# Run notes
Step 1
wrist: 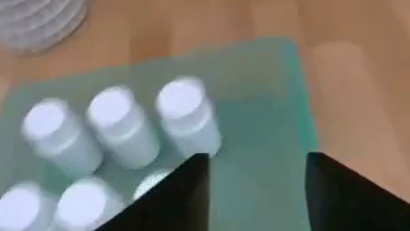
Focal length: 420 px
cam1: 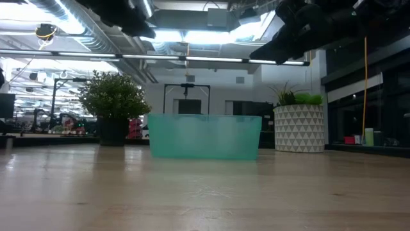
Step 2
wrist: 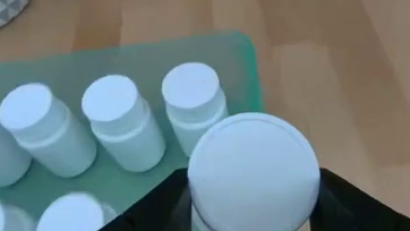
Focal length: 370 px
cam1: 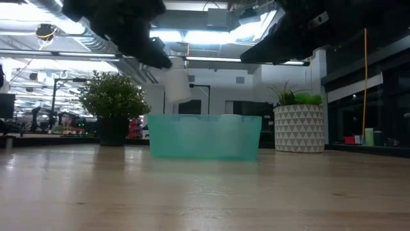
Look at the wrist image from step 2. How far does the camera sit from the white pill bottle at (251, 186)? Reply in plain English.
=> Close to 0.10 m.
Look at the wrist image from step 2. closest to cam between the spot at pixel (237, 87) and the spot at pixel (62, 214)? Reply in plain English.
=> The spot at pixel (62, 214) is closest.
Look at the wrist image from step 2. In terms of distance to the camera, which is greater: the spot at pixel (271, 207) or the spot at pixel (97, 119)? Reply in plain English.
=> The spot at pixel (97, 119) is further away.
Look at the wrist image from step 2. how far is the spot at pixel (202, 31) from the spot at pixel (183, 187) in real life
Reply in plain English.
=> They're about 0.28 m apart.
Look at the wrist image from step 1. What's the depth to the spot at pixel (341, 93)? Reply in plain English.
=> The spot at pixel (341, 93) sits about 0.36 m away.
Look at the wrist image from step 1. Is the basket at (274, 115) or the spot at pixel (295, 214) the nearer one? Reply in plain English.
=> The spot at pixel (295, 214) is nearer the lens.
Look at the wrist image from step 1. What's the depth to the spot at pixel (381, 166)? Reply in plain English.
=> The depth is 0.32 m.
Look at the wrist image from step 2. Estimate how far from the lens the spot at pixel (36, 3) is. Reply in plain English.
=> 0.41 m, roughly.
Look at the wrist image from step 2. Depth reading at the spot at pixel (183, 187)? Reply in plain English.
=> Roughly 0.09 m from the viewpoint.
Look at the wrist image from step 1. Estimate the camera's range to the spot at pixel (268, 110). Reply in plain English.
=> 0.37 m, roughly.
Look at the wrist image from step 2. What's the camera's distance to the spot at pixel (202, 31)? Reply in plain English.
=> About 0.35 m.
